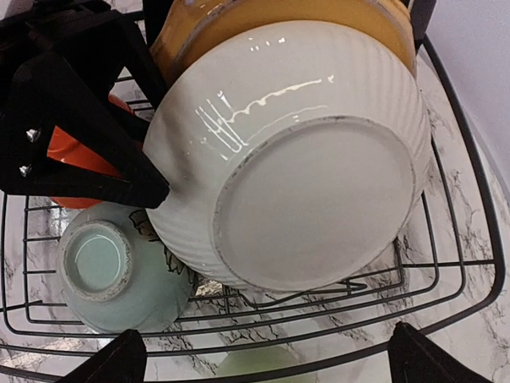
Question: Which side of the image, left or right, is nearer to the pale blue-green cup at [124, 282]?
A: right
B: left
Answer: B

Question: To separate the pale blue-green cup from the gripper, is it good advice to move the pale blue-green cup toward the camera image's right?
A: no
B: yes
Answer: A

